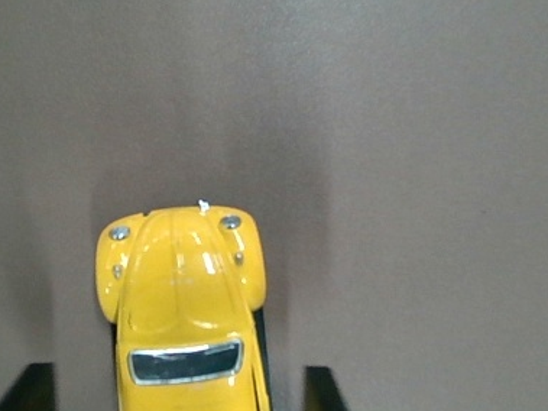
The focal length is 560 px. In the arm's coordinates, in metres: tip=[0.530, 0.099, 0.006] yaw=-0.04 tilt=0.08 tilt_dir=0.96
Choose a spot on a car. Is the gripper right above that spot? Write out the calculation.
Car: at (188, 378)
Spot straight below the gripper: (183, 388)
Error right in the image ≈ 0.001 m
Error up in the image ≈ 0.013 m
Image right, in the arm's axes = (cos(yaw), sin(yaw)) = (cos(-0.04), sin(-0.04)) = (0.999, -0.040)
Image up, in the arm's axes = (-sin(yaw), cos(yaw)) = (0.040, 0.999)
Move = error right × image right + error up × image up = 0.001 × (0.999, -0.040) + 0.013 × (0.040, 0.999) = (0.002, 0.013) m
Target = tip + move = (0.530, 0.099) + (0.002, 0.013) = (0.532, 0.112) m
Distance to move = √(0.002² + 0.013²) = 0.013 m
Lined up (within 0.02 m)? 0.013 < 0.02, so yes
